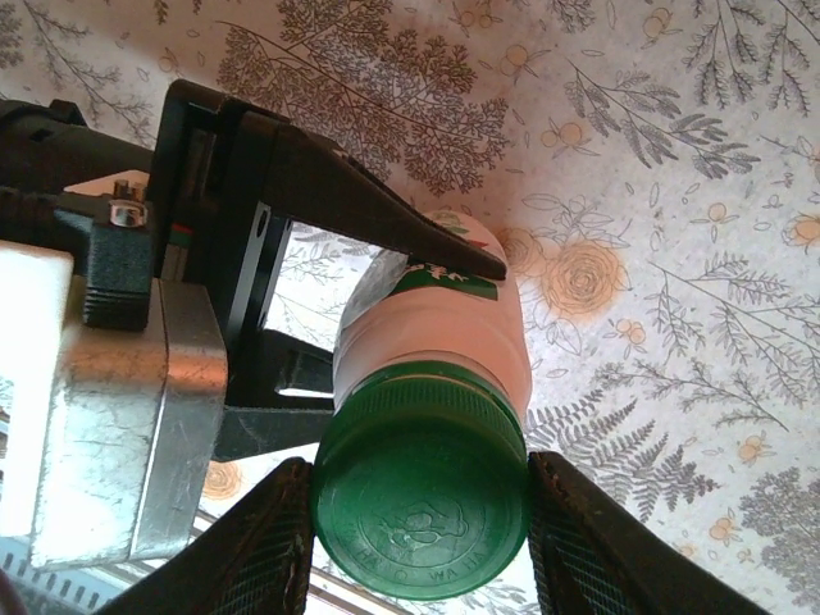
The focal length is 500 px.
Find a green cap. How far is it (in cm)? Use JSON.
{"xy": [419, 500], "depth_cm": 8.9}
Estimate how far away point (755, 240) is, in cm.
26.4
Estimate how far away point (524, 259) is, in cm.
27.6
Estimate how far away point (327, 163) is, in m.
0.129
